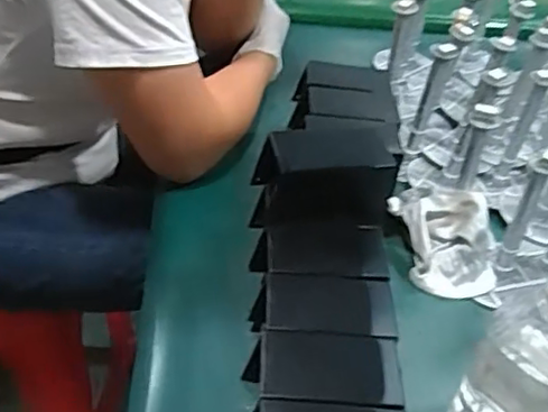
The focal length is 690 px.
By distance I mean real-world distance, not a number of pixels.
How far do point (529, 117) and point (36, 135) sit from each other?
55.8cm

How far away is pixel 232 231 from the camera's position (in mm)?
681

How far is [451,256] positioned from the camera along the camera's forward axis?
691 millimetres

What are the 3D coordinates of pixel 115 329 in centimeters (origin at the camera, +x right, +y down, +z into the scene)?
(-33.9, 26.5, 146.4)

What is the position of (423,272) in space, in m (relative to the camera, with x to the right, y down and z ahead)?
(0.147, 0.066, 0.683)

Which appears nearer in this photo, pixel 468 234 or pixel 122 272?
pixel 468 234

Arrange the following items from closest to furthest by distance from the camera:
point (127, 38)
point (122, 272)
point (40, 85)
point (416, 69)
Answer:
point (127, 38) < point (40, 85) < point (122, 272) < point (416, 69)

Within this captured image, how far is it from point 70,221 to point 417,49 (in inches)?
22.69

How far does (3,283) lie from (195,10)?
447mm

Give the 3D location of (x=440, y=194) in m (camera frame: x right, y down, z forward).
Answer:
(0.171, -0.011, 0.709)

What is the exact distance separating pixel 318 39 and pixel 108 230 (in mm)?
529

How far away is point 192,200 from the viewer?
73.7 centimetres

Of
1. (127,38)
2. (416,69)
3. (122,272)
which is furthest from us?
(416,69)

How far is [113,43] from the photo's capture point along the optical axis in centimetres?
63.5

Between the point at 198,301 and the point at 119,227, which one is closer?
the point at 198,301

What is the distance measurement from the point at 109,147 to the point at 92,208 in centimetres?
11.2

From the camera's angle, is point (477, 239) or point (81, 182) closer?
point (477, 239)

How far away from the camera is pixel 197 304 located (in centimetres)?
63.9

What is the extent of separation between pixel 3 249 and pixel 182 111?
27.6 cm

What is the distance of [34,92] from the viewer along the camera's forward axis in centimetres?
73.4

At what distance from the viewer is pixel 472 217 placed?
0.69 m

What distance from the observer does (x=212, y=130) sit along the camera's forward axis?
29.94 inches

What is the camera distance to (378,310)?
50.0cm
